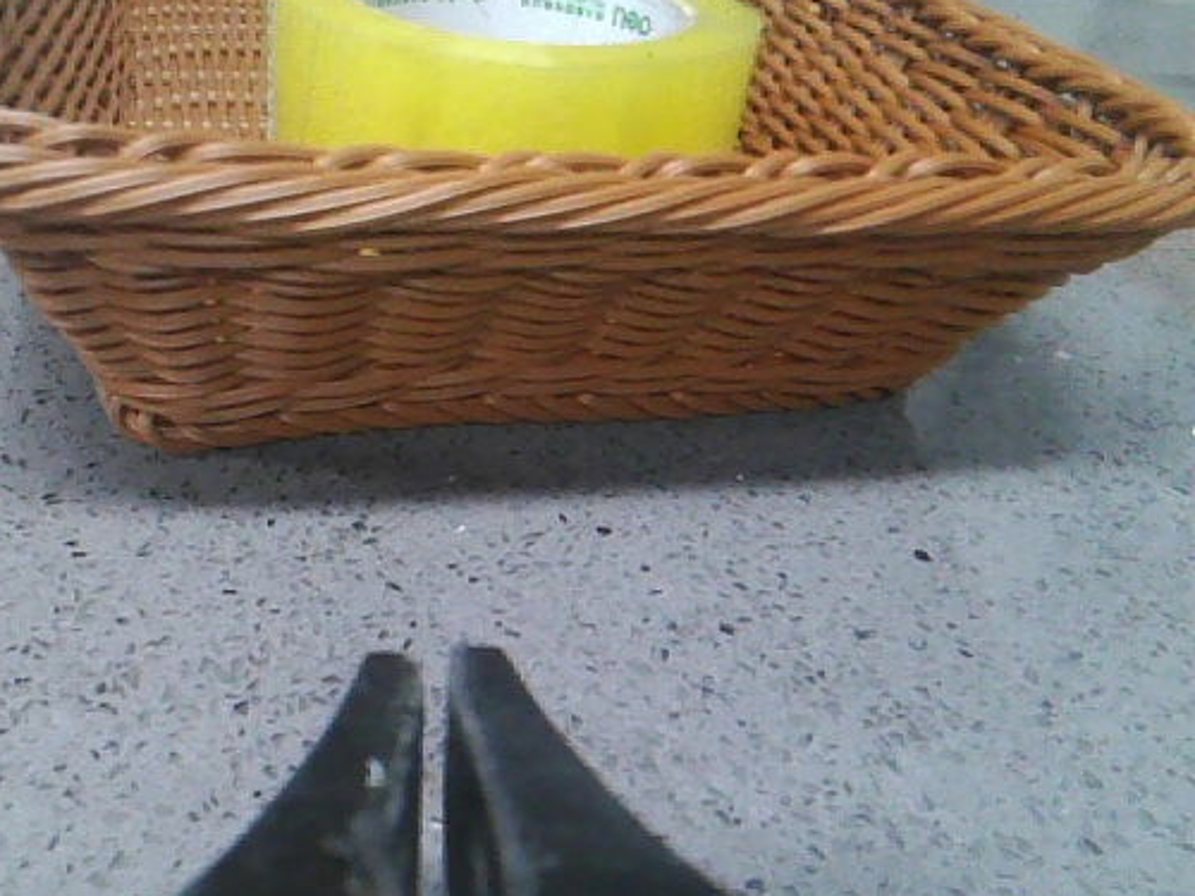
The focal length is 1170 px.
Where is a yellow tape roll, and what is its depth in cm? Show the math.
Location: (481, 48)
Endpoints: (270, 38), (753, 59)
Apparent span = √((753 - 270)² + (59 - 38)²) = 483 px
Physical span ≈ 9.9 cm
Distance = focal length × physical span / apparent span = 1170 × 9.9 / 483 = 24.0 cm
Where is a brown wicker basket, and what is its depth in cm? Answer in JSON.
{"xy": [252, 290], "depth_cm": 18.3}
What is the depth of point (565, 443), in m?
0.23
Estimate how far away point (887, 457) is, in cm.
24.0
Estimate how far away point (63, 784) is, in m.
0.15
